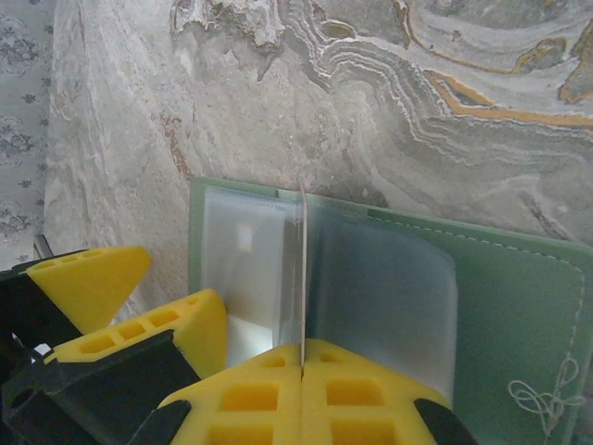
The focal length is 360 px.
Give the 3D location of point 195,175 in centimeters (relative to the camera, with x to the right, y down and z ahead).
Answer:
(-5.5, -2.5, 19.4)

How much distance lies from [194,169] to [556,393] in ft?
0.572

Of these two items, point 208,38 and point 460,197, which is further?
point 208,38

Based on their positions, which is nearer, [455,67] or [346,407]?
[346,407]

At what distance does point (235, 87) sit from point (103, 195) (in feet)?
0.644

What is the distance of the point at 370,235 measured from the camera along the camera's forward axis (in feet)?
0.369

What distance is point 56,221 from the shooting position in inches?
16.66

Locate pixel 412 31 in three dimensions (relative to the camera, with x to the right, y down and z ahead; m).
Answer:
(0.033, -0.055, 0.104)

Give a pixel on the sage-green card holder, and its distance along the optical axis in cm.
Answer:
(519, 315), 8.7 cm

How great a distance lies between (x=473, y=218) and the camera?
9.4 cm

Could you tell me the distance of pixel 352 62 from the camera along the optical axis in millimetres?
119

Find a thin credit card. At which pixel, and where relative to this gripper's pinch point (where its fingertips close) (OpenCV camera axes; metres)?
(304, 269), offset (0.001, -0.020, 0.029)

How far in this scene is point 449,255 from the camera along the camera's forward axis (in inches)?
3.88

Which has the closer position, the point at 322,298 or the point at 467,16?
the point at 467,16

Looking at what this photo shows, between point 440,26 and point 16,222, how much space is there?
1.979ft

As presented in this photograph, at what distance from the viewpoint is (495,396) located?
0.300 feet

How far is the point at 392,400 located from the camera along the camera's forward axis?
0.207ft

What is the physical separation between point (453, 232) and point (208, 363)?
0.319 feet

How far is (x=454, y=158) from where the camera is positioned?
0.097 m
